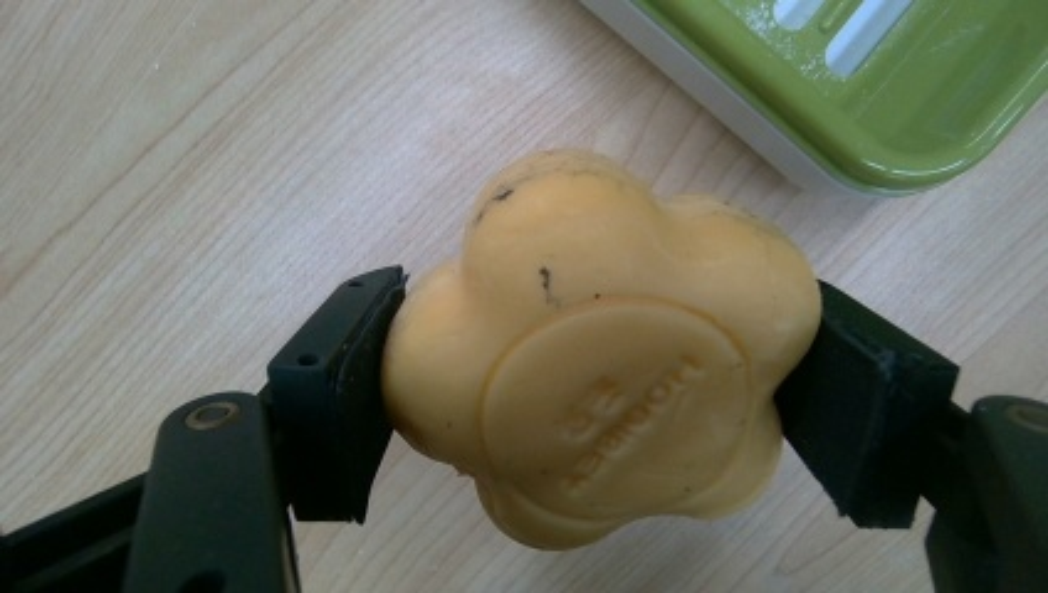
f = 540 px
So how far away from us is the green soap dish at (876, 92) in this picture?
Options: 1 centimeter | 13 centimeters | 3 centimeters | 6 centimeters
13 centimeters
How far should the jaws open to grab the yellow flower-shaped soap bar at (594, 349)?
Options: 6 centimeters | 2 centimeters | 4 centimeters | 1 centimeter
6 centimeters
